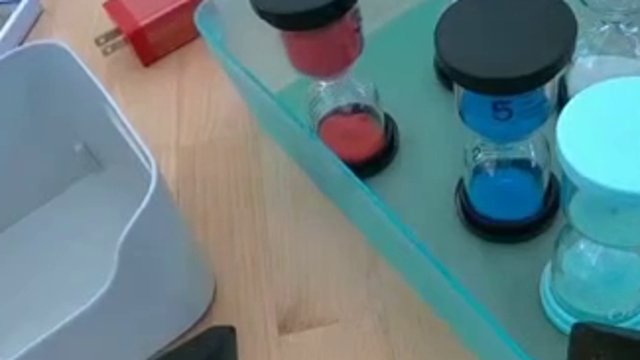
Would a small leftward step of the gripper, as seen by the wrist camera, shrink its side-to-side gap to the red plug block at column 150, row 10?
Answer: yes
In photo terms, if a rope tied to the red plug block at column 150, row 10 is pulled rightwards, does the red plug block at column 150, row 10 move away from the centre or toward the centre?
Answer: toward the centre
